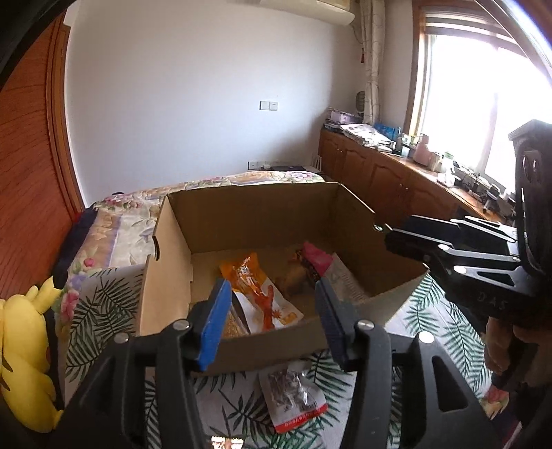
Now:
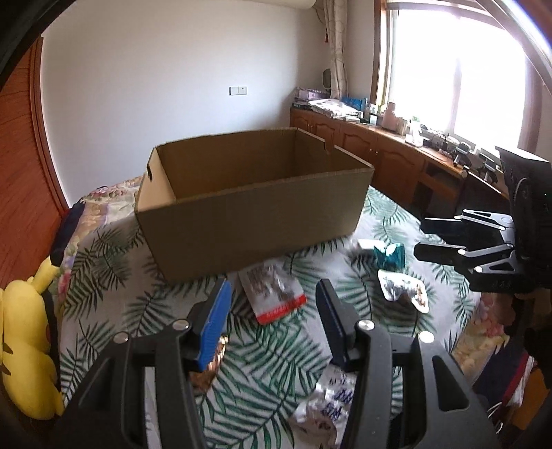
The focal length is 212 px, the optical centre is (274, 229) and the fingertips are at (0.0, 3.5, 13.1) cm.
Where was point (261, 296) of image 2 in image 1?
[281, 408]
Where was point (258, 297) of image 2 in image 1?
[278, 409]
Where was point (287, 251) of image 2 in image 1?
[314, 351]
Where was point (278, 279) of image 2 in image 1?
[302, 390]
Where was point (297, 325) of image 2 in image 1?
[314, 433]
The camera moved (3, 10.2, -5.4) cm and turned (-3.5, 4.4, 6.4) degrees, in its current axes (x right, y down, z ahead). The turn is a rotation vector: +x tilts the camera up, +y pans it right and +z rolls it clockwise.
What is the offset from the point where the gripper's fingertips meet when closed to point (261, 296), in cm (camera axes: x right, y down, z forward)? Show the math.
In image 1: (281, 408)
Lens distortion: too large to triangulate
Estimated depth ≈ 23.1 cm
Right of the camera ≈ -1.5 cm
Down from the camera ≈ 7.5 cm
Offset = (right, down, depth) - fingertips = (-1.5, 7.5, 23.1) - (0.0, 3.5, 13.1) = (-1.5, 4.0, 10.0) cm
Between the fingers? no
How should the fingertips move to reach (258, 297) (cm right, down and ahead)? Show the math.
In image 1: (278, 409)
Lens distortion: too large to triangulate
Estimated depth ≈ 23.0 cm
Right of the camera ≈ -1.8 cm
Down from the camera ≈ 7.6 cm
Offset = (right, down, depth) - fingertips = (-1.8, 7.6, 23.0) - (0.0, 3.5, 13.1) = (-1.8, 4.1, 9.9) cm
Between the fingers? no
